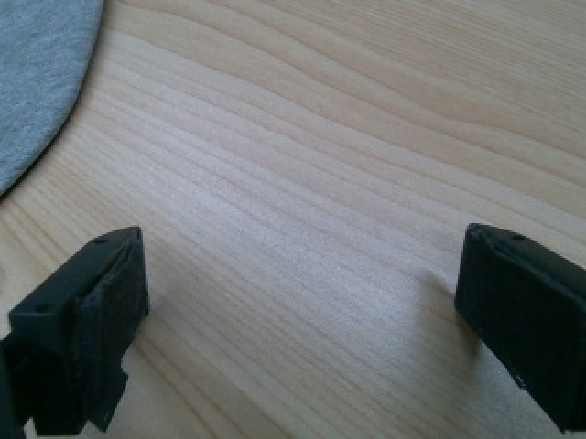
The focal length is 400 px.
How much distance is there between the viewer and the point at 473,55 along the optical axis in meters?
0.15

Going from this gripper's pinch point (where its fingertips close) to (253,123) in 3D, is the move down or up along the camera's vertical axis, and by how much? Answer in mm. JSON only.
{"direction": "up", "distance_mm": 38}

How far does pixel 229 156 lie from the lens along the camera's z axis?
0.12m

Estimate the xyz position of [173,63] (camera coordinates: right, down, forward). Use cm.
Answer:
(-4.4, -5.7, 14.3)

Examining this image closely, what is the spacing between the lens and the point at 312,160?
0.407 feet

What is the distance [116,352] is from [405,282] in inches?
2.83

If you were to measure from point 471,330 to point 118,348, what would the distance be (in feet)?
0.27

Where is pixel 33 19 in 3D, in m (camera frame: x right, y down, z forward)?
(-0.104, -0.081, 0.152)

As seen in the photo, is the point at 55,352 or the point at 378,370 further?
the point at 378,370

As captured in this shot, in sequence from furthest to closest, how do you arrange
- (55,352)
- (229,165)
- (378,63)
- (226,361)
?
(378,63)
(229,165)
(226,361)
(55,352)

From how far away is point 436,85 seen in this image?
143 millimetres

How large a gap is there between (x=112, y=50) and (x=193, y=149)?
0.193 feet

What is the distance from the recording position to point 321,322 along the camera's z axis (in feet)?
0.33

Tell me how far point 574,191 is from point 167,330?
4.83 inches

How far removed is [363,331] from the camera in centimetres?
10.0

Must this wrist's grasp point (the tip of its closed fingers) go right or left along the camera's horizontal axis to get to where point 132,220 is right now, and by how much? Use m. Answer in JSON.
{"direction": "left", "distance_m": 0.047}

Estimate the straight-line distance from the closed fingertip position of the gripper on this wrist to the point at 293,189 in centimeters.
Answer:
1.7

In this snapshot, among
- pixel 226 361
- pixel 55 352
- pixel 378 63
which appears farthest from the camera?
pixel 378 63

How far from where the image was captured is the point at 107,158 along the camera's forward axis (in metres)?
0.12

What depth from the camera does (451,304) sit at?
0.10m

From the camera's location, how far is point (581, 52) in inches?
6.05

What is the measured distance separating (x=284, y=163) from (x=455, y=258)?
2.18 inches

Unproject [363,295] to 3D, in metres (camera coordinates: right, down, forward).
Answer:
(0.018, 0.020, 0.104)

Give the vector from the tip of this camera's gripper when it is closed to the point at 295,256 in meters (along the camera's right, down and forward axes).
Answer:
(-0.001, 0.004, -0.004)

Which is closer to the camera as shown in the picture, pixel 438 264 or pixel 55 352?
pixel 55 352

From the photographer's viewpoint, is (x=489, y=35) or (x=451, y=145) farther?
(x=489, y=35)
